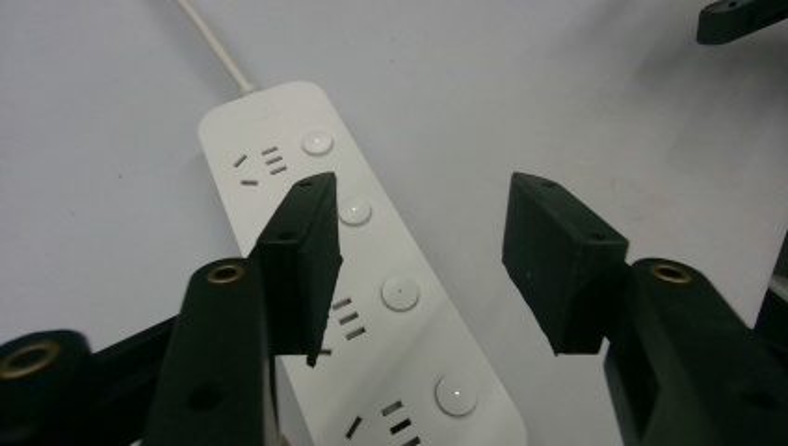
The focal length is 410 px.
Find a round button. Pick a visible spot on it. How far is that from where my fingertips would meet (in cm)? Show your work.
Where the fingertips would meet: pixel (430, 230), depth ≈ 11.2 cm
Round button: pixel (400, 287), depth ≈ 16.1 cm
Ahead = object depth − fingertip depth = 16.1 − 11.2 = 4.9 cm
Right of the fingertips ≈ -0.7 cm
Down from the fingertips ≈ 2.3 cm
Distance = √(ahead² + right² + down²) = √(4.9² + (-0.7)² + 2.3²) = 5.5 cm
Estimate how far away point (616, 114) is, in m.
0.252
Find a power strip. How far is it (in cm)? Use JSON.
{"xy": [400, 387], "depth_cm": 14.4}
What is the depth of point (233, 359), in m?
0.056
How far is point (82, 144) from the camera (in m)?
0.233
